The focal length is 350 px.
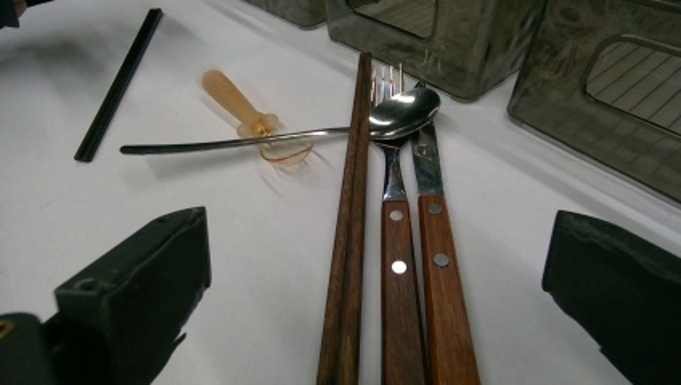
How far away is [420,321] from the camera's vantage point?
0.128m

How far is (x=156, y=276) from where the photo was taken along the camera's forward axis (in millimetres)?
65

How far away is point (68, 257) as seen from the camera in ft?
0.563

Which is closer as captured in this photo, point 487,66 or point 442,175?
point 442,175

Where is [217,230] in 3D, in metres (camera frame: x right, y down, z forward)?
(-0.061, 0.019, 0.175)

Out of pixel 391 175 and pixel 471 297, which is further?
pixel 391 175

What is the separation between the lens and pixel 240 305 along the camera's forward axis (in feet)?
0.482

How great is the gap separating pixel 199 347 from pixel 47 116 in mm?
239

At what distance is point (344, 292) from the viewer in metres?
0.141

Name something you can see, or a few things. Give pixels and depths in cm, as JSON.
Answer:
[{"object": "knife", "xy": [440, 265], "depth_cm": 14.1}, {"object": "dark-handled metal spoon", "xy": [402, 113], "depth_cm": 20.1}, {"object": "small orange plastic spoon", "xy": [238, 105], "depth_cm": 23.1}, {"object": "brown chopsticks", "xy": [349, 241], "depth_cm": 15.7}, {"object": "wooden-handled fork", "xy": [392, 249], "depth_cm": 14.8}]

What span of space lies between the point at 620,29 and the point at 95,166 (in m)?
0.284

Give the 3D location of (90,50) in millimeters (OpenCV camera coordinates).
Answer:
(-239, -136, 332)

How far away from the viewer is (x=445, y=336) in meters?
0.122

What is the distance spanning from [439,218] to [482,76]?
0.111 m

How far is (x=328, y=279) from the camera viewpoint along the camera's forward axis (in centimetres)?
15.1

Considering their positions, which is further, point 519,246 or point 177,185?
point 177,185

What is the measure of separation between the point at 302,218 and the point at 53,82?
0.276 meters

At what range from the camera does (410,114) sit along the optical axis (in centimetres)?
19.8
